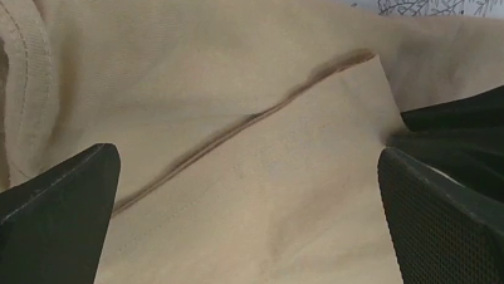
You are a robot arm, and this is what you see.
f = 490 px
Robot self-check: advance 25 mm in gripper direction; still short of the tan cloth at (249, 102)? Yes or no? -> Yes.
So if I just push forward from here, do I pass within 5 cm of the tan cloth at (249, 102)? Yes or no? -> Yes.
